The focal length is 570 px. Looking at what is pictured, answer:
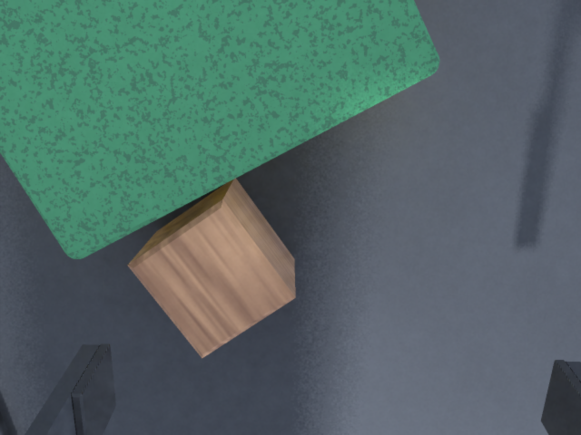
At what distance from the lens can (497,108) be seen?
6.20 inches

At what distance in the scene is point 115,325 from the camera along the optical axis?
17.2cm

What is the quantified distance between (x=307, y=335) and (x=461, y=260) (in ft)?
0.168

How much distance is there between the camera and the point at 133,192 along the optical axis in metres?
0.123

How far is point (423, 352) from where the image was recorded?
0.573ft

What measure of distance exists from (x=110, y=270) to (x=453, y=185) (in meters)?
0.103

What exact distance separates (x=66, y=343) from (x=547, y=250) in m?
0.147

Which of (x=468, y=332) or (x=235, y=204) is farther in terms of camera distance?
(x=468, y=332)

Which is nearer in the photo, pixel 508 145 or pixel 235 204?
pixel 235 204

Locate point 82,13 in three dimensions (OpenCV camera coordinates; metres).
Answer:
(-0.042, -0.041, 0.114)

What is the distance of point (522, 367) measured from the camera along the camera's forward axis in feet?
0.578

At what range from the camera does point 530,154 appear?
16.0 cm

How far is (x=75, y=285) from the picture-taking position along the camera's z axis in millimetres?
169

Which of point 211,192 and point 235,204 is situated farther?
point 211,192

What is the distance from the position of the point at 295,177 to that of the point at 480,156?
5.2 cm

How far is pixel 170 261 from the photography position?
13.3 centimetres

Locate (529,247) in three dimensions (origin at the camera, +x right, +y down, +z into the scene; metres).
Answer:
(0.070, 0.009, 0.167)
